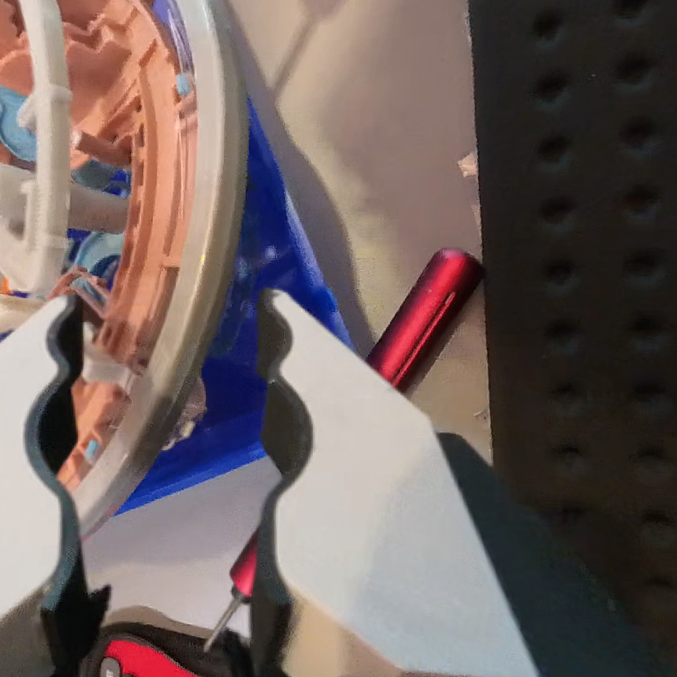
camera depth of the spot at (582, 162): 25.1 centimeters
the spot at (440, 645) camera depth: 6.8 centimeters
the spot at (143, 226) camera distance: 14.5 centimeters
